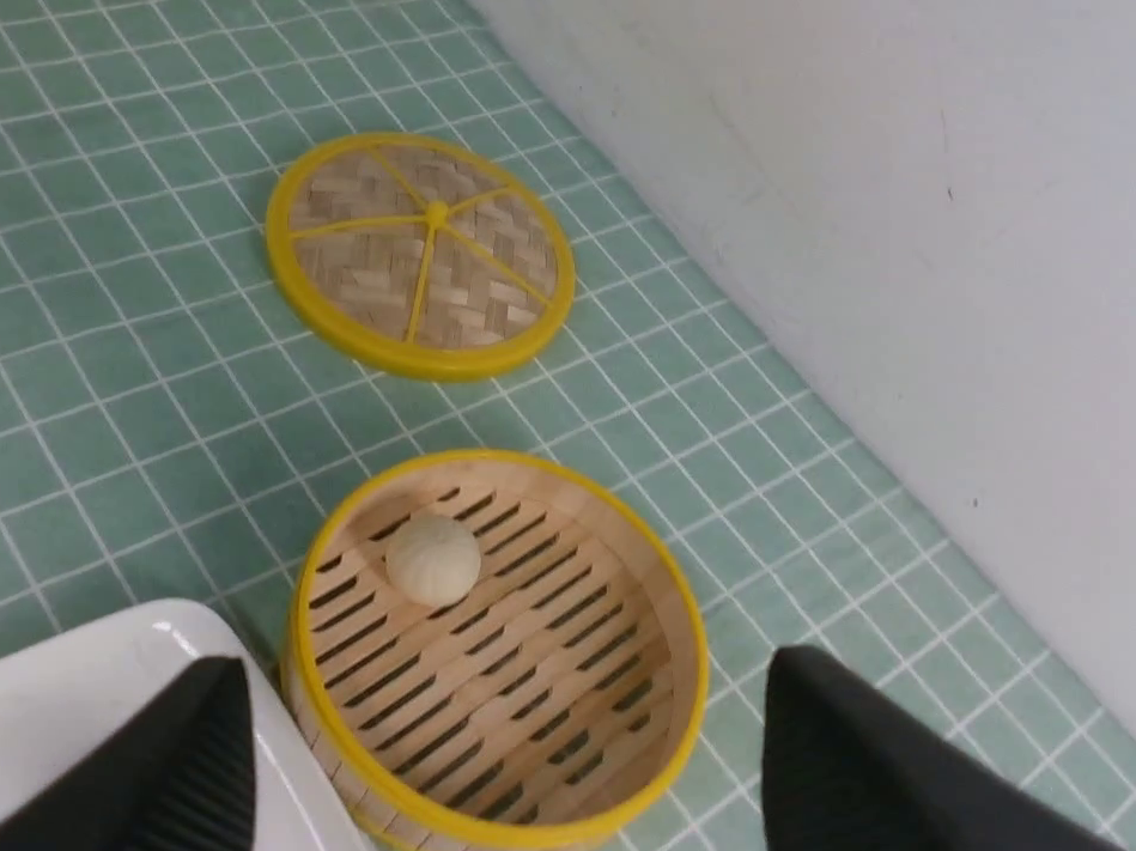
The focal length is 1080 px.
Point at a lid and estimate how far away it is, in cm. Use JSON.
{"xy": [420, 255], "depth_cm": 74.2}
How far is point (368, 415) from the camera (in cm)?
69.6
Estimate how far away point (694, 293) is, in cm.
84.3
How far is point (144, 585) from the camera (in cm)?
59.2
